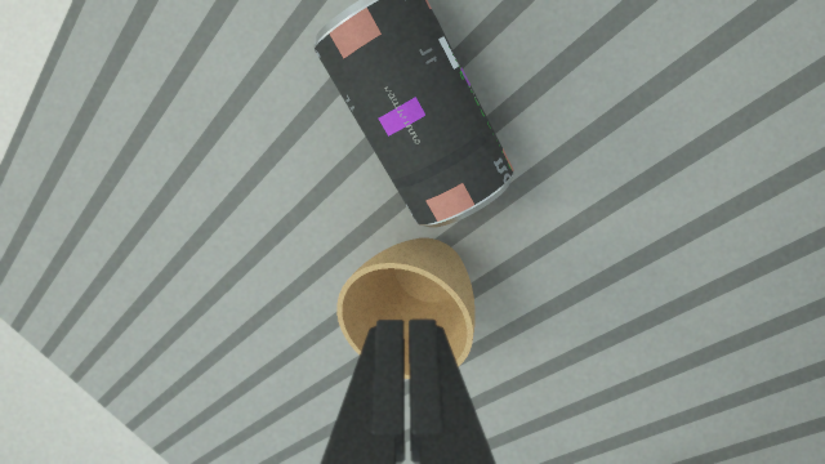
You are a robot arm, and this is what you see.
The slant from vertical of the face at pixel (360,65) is 85°.
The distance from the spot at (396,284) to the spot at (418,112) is 160 mm.
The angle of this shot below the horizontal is 59°.
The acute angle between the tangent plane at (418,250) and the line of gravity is 12°.
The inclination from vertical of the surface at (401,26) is 47°.
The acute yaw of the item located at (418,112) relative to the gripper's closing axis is 59°.
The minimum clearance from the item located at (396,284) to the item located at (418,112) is 19 mm.
